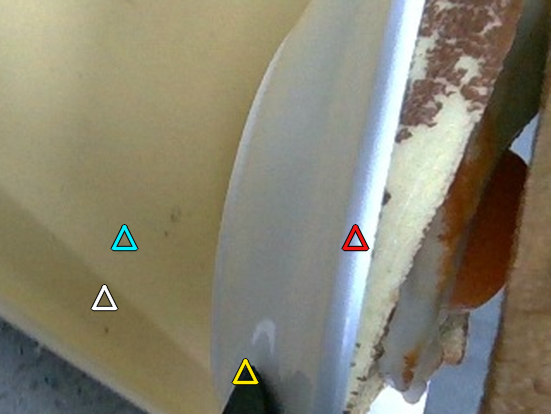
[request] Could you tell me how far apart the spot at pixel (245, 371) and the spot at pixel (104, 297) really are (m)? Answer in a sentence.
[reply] The 3D distance between the spot at pixel (245, 371) and the spot at pixel (104, 297) comes to 0.060 m.
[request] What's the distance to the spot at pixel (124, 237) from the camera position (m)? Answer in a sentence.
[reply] In this image, the depth of the spot at pixel (124, 237) is roughly 0.149 m.
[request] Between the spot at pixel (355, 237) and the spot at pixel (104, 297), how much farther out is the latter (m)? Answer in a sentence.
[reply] With the spot at pixel (355, 237) set to zero depth, the spot at pixel (104, 297) sits at 0.075 m.
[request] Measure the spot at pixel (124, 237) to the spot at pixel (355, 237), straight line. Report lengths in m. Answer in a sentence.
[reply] A straight line from the spot at pixel (124, 237) to the spot at pixel (355, 237) would be 0.089 m long.
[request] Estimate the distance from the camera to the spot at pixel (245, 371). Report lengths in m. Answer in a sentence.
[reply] The camera's distance to the spot at pixel (245, 371) comes out to 0.095 m.
